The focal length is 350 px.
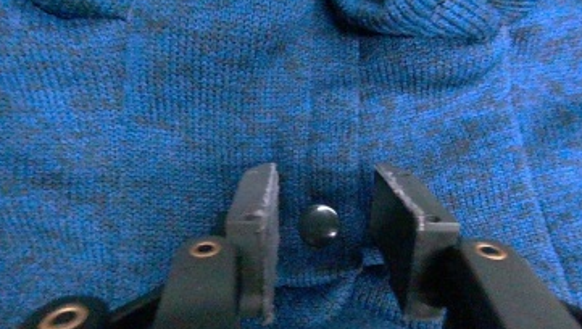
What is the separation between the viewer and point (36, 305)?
97mm

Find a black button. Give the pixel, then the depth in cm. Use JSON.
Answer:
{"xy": [320, 223], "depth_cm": 10.6}

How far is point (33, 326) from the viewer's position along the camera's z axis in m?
0.055

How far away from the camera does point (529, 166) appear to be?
113mm

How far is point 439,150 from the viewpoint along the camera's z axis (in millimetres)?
111

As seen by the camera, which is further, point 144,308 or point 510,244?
point 510,244

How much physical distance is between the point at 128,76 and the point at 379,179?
75 mm

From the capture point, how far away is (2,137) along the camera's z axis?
9.5 cm

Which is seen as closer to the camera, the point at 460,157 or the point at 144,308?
the point at 144,308

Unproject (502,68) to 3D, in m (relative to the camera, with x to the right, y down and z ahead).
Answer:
(0.069, -0.031, 0.113)

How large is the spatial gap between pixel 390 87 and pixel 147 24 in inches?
2.91

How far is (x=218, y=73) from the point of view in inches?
4.01

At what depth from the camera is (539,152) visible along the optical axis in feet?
0.377

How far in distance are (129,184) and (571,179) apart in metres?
0.140

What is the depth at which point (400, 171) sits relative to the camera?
88mm

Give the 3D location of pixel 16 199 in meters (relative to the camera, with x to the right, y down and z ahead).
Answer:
(-0.075, 0.010, 0.096)

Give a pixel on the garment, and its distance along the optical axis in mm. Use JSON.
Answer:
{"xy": [153, 115], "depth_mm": 102}

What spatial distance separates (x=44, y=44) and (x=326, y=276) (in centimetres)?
10.3
